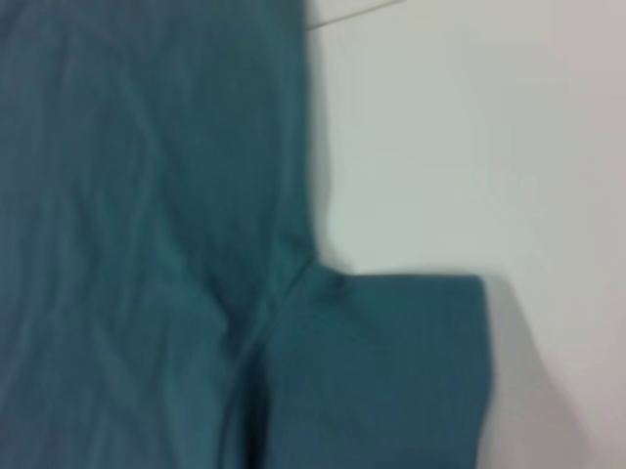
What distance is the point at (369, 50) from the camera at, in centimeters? Around 31.6 centimeters
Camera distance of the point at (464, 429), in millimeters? Around 230 millimeters
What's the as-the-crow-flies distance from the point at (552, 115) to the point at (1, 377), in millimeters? Around 293 millimeters
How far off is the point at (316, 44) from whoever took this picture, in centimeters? Around 32.8 centimeters
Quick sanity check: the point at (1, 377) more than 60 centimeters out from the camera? No
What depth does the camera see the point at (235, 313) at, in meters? Around 0.277 meters
